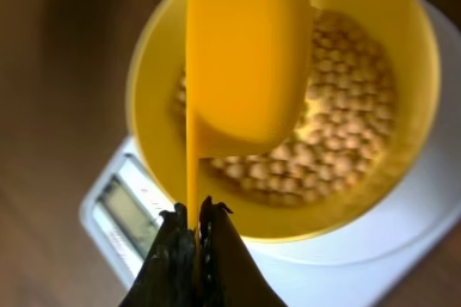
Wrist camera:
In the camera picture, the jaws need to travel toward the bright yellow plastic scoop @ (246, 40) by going up.
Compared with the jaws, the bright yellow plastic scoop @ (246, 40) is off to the right.
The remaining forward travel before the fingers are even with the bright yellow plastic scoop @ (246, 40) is 2.1 cm.
